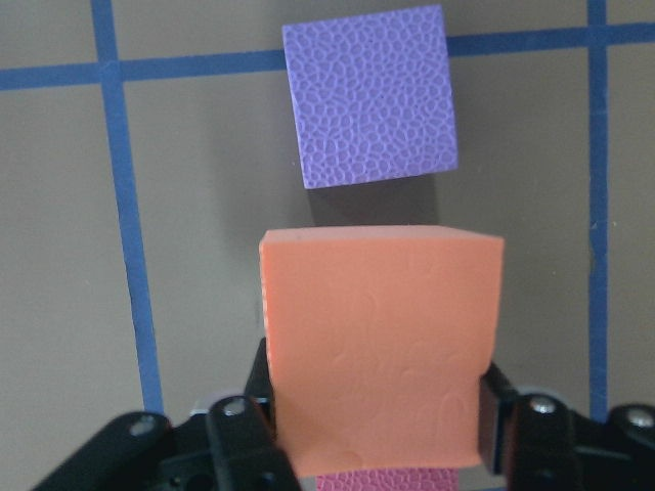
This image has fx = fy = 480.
The surface at 164,89 lies at roughly 232 mm from the camera.
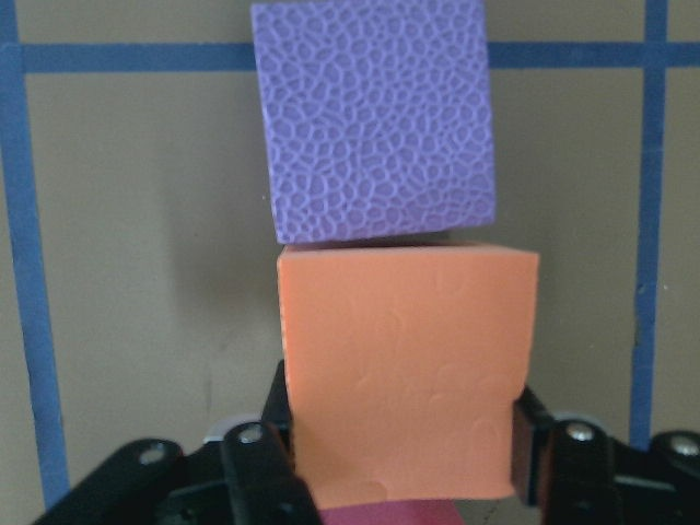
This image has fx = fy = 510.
The surface at 679,500 lies at roughly 94 mm from the camera.
